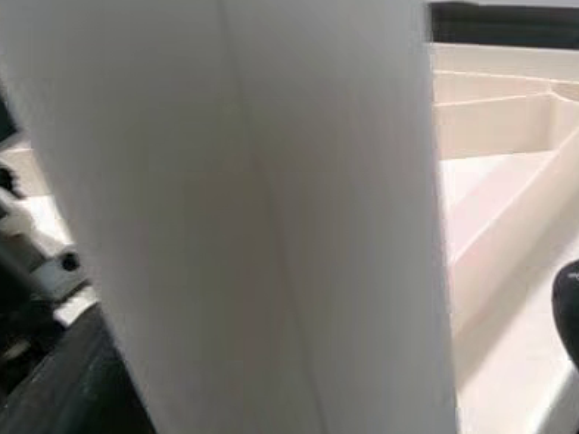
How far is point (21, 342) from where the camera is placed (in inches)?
5.73

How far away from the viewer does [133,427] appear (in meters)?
0.068

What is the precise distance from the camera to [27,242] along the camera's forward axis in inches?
6.11

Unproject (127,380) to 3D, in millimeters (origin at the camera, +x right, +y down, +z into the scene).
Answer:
(-18, 18, 68)

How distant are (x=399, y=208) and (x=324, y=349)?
1.5 centimetres

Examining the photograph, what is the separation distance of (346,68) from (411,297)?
0.023m

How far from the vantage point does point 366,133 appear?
0.177 ft

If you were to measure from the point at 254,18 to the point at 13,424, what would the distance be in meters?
0.047

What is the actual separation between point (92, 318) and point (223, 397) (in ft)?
0.084

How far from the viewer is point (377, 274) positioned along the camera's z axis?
0.184 feet

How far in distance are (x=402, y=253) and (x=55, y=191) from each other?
0.034 metres

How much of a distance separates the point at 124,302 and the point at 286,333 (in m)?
0.016

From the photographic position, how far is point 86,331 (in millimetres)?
74

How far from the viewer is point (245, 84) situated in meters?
0.051

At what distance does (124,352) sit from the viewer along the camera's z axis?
0.204ft

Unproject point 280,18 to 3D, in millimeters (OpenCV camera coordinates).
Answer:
(-1, -16, 50)

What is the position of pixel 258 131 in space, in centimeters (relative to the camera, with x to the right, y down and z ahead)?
(-0.3, -0.7, 5.2)

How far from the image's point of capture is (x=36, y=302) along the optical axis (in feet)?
0.475
